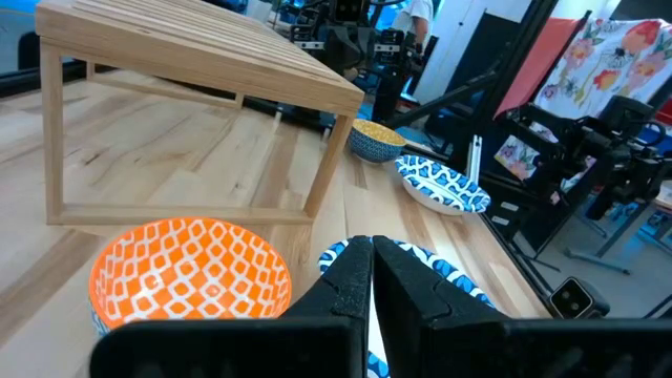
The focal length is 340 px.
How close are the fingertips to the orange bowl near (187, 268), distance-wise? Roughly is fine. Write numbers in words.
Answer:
One hundred ninety-nine millimetres.
